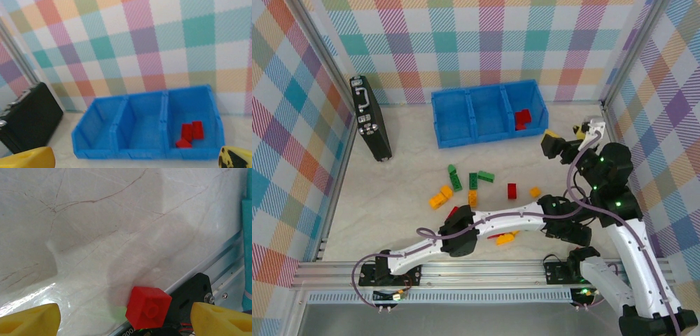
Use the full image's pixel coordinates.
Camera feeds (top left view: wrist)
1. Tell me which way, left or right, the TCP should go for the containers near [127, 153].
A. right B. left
B
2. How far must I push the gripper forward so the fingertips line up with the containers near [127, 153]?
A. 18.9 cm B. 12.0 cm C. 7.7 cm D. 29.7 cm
D
